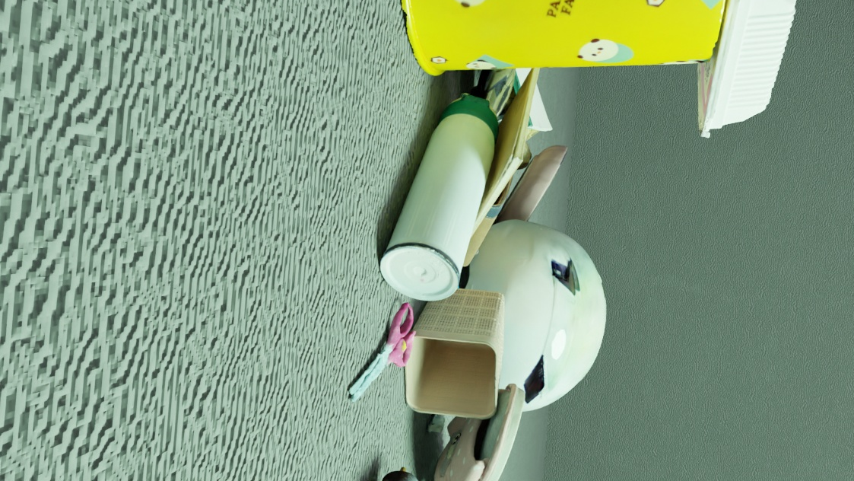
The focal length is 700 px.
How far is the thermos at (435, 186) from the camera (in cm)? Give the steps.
Edges: (487, 100), (408, 296)
True size across the line of sight: about 19.6 cm
Size in the image = sqrt((487 - 408)^2 + (296 - 100)^2) = 211 px
Distance from the camera = focal length * true size / size in the image = 700 * 19.6 / 211 = 65.0 cm
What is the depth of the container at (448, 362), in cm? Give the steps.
Edges: (460, 289), (460, 417)
True size across the line of sight: about 13.1 cm
Size in the image = 417 - 289 = 128 px
Distance from the camera = focal length * true size / size in the image = 700 * 13.1 / 128 = 71.6 cm
